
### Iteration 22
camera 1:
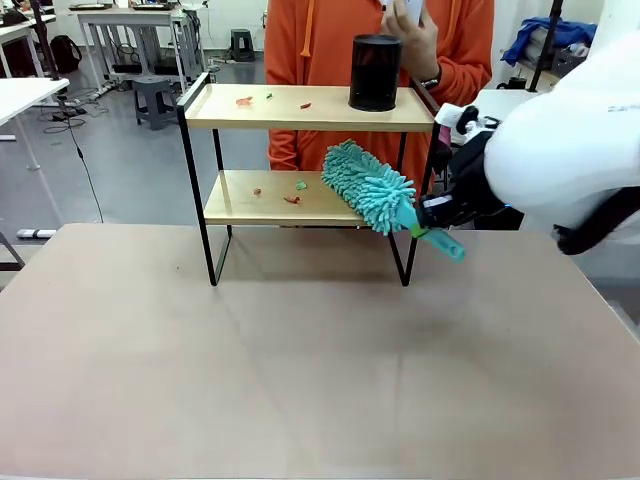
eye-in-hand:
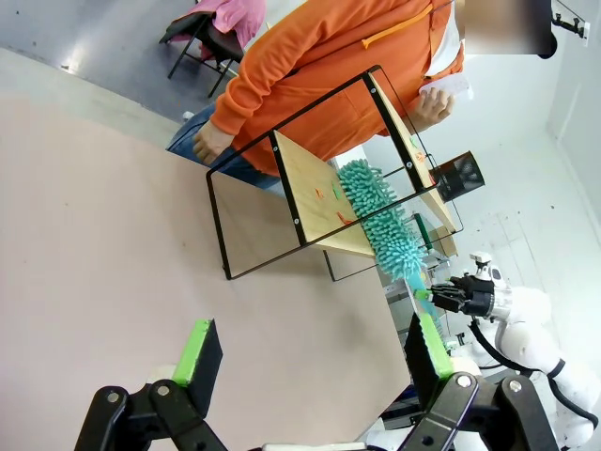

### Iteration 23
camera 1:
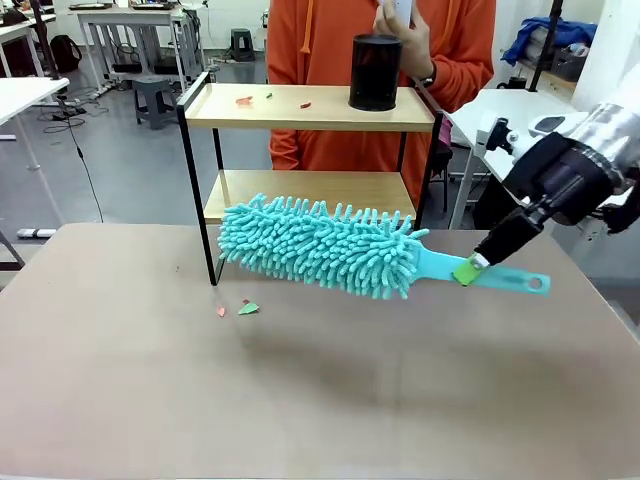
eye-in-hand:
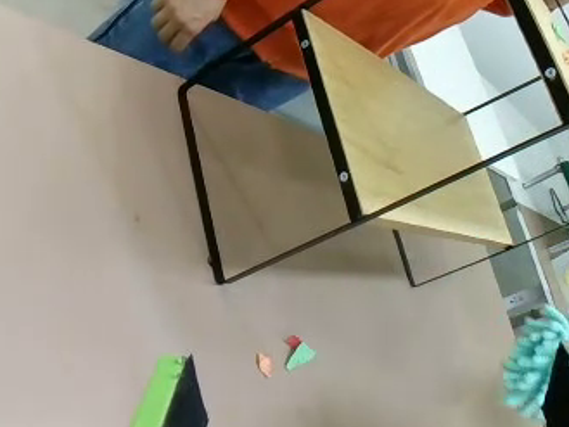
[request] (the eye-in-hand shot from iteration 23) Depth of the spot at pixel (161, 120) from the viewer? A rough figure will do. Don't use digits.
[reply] Sixty-one centimetres.
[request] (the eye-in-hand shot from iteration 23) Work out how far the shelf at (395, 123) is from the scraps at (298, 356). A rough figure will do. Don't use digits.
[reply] Twenty-five centimetres.
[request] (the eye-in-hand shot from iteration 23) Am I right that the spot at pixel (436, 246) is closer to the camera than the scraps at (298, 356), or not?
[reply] No.
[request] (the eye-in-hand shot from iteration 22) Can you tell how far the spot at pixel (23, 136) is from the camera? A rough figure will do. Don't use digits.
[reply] Thirty-one centimetres.
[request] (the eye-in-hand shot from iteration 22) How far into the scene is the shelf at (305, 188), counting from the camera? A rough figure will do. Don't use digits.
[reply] Fifty-five centimetres.
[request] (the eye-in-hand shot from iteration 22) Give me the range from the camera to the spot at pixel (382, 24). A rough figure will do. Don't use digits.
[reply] Fifty-four centimetres.
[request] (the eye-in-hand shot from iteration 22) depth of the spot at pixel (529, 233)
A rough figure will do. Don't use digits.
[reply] Three hundred twenty-seven centimetres.
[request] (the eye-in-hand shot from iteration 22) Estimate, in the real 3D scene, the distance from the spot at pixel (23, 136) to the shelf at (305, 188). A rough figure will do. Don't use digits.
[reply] Forty-four centimetres.
